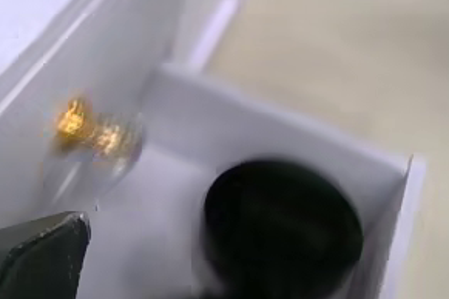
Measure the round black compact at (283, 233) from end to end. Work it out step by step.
True size ≈ 5.2 cm
Opposite edges: (205, 197), (352, 266)
Size in the image = √((352 − 205)² + (266 − 197)²) = 162 px
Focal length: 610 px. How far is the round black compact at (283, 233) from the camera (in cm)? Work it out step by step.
Depth = focal length × true size ÷ size in the image = 610 × 5.2 ÷ 162 = 19.6 cm
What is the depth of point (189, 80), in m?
0.213
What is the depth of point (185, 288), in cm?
21.0
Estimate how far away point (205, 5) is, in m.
0.270
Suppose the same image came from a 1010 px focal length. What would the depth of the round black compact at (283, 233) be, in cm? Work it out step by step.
Depth = focal length × true size ÷ size in the image = 1010 × 5.2 ÷ 162 = 32.4 cm
